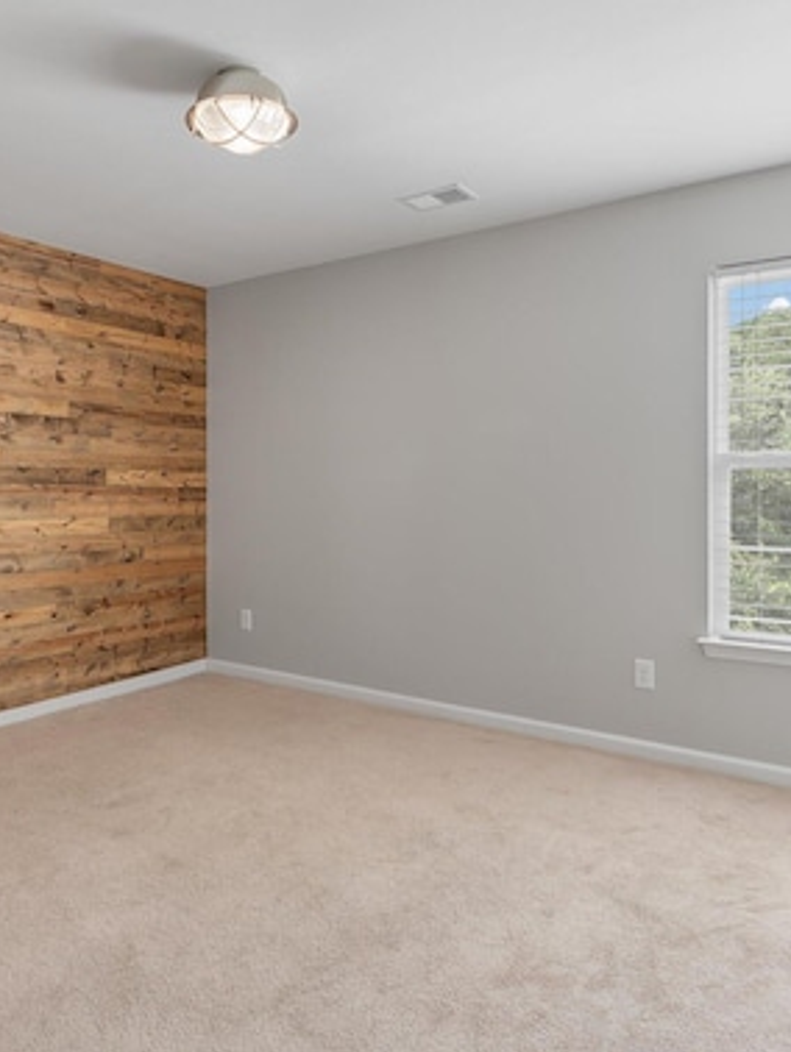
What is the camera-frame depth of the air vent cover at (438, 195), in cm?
374.6
